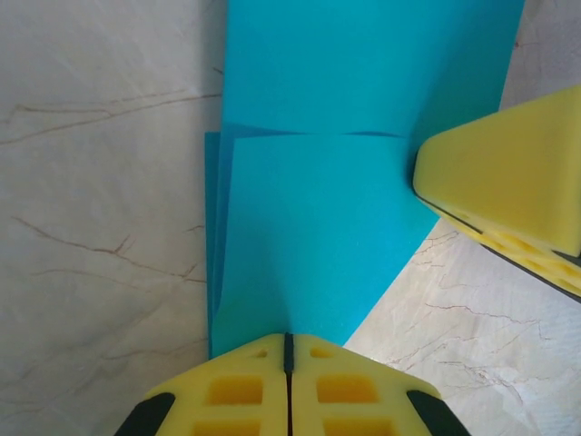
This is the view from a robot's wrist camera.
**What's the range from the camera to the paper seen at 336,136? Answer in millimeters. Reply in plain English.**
Somewhere near 84 millimeters.

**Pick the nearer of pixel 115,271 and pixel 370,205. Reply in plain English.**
Going with pixel 115,271.

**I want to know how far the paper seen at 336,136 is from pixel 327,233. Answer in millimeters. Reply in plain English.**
approx 24 millimeters

